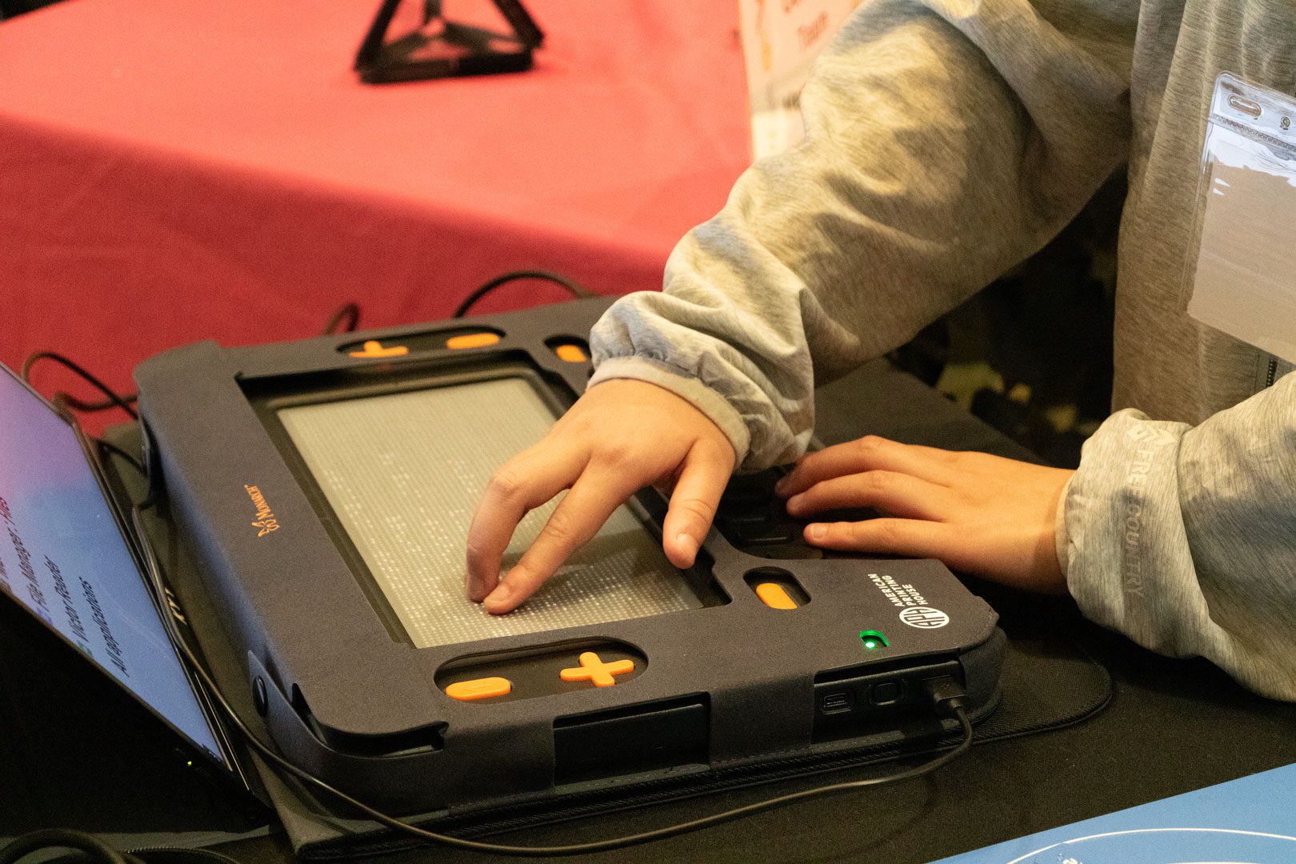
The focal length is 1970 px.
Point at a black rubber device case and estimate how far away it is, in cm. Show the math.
Location: (569, 732)
Opposite edges: (154, 479), (984, 713)
Span in the image = √((984 - 154)² + (713 - 479)²) = 862 px
Physical span ≈ 32.5 cm
Depth = focal length · physical span / span in the image = 1970 · 32.5 / 862 = 74.3 cm
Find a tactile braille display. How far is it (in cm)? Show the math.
Location: (434, 502)
Opposite edges: (282, 408), (695, 606)
Span in the image = √((695 - 282)² + (606 - 408)²) = 458 px
Physical span ≈ 19.4 cm
Depth = focal length · physical span / span in the image = 1970 · 19.4 / 458 = 83.4 cm
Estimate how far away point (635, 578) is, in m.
0.80
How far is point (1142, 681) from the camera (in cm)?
80.2
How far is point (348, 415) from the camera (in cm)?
90.2
